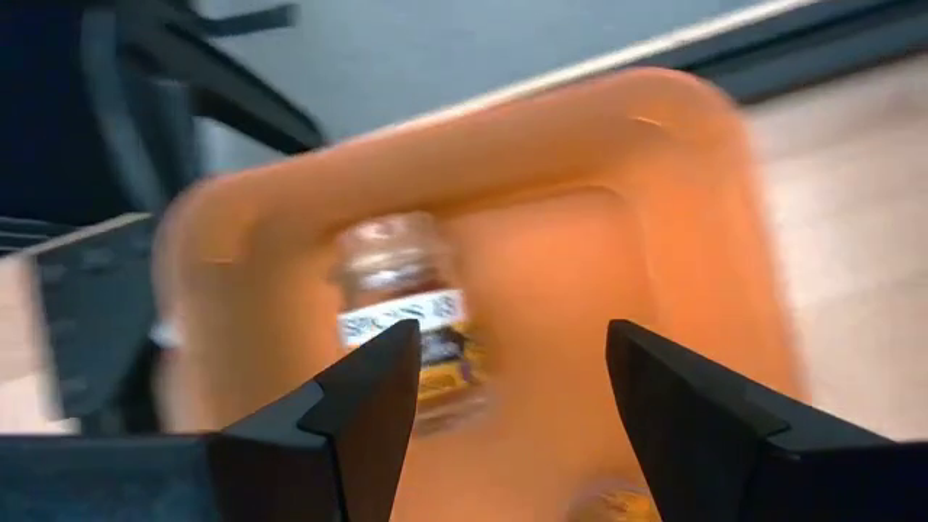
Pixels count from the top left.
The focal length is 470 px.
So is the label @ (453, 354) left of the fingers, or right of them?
Left
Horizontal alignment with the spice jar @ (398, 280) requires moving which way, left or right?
Left
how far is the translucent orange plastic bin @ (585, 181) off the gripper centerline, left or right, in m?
Right: 0.028 m
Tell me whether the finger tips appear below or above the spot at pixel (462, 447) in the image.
Above
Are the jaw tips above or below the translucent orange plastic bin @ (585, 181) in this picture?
Below
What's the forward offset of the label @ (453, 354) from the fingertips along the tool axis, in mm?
17 mm
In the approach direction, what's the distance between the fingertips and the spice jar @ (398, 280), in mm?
26 mm
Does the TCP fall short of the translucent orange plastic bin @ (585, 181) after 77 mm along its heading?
No
